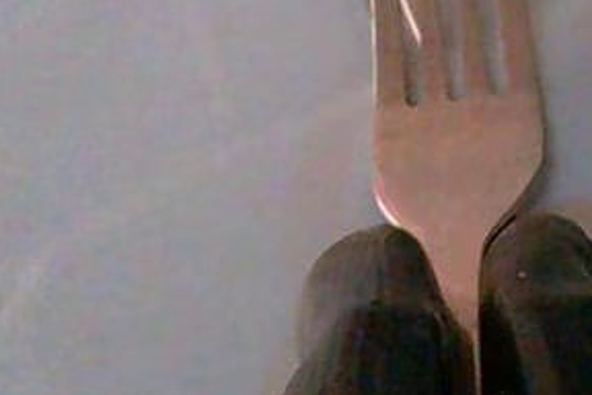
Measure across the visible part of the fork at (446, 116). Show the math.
Physical span ≈ 2.3 cm
Edges: (375, 118), (542, 114)
Span in the image = √((542 − 375)² + (118 − 114)²) = 167 px
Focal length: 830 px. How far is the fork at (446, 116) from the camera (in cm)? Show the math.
Depth = focal length × physical span / span in the image = 830 × 2.3 / 167 = 11.4 cm
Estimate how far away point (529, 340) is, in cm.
7.3
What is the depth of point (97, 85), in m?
0.134
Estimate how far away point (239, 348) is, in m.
0.103
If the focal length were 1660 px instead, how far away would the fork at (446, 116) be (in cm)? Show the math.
Depth = focal length × physical span / span in the image = 1660 × 2.3 / 167 = 22.9 cm
